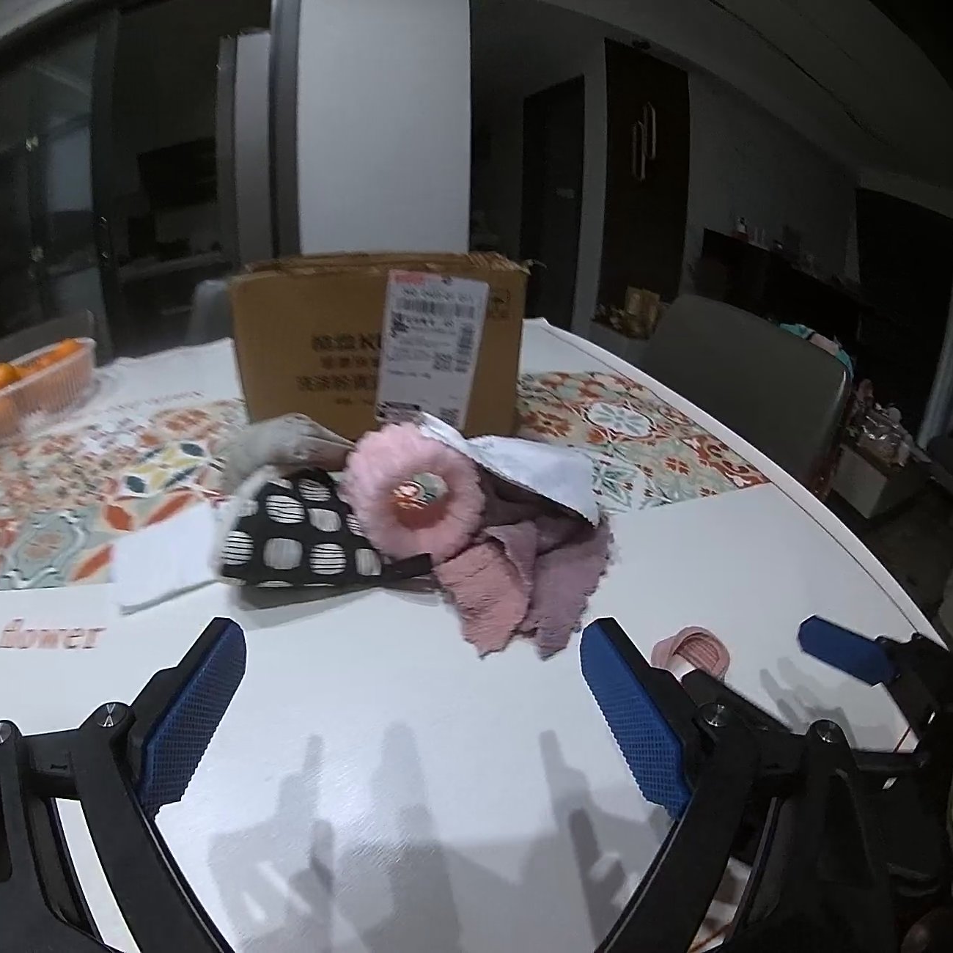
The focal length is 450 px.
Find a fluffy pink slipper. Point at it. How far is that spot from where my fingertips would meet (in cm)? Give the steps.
Where the fingertips would meet: at (412, 616), depth: about 13.1 cm
Fluffy pink slipper: at (416, 498), depth: about 24.4 cm
Ahead = object depth - fingertip depth = 24.4 - 13.1 = 11.3 cm
Right of the fingertips: about 0.2 cm
Down from the fingertips: about -3.5 cm
Distance = sqrt(ahead^2 + right^2 + down^2) = sqrt(11.3^2 + 0.2^2 + (-3.5)^2) = 11.8 cm
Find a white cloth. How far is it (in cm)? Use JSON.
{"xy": [163, 561], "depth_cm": 25.9}
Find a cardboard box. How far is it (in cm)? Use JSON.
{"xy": [309, 316], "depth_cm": 32.1}
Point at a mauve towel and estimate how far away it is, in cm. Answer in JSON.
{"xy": [529, 570], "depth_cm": 23.1}
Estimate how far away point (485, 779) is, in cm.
15.9
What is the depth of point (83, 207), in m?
2.086
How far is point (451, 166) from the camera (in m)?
1.248
